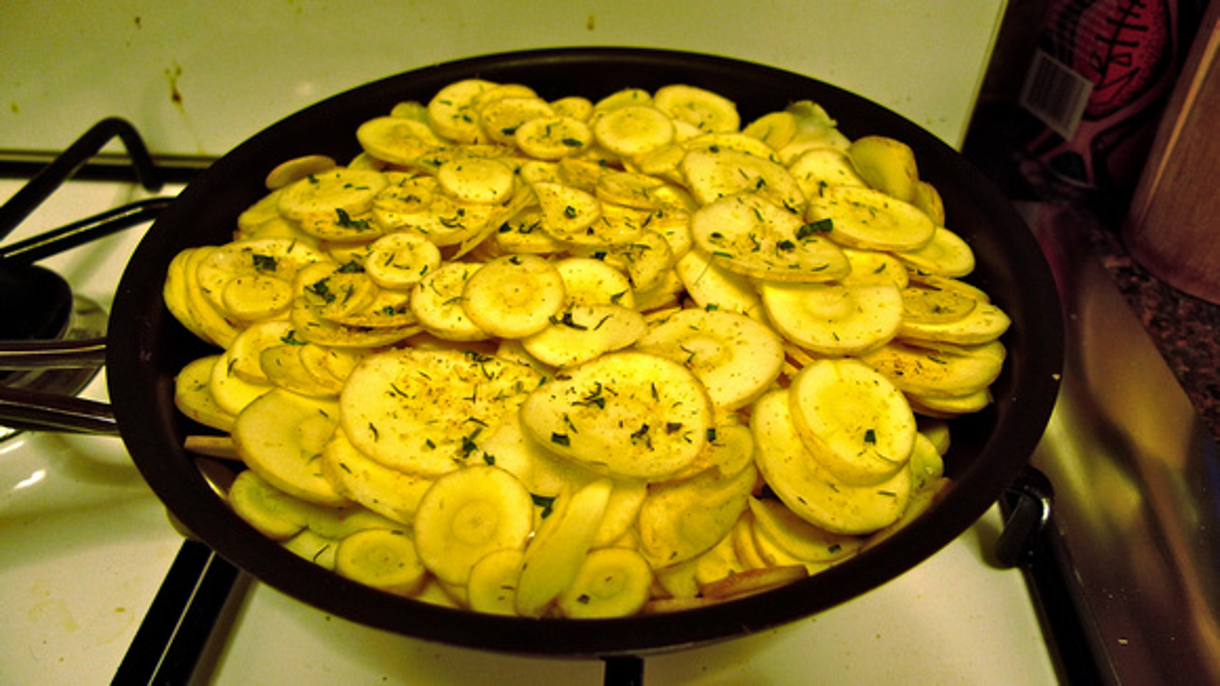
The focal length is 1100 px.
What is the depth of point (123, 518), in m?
0.385
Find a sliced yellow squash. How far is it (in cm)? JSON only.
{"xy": [623, 415], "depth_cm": 30.5}
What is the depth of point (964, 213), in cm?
37.2
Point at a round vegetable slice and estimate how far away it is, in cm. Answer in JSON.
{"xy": [430, 405], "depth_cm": 32.0}
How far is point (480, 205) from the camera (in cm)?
36.9
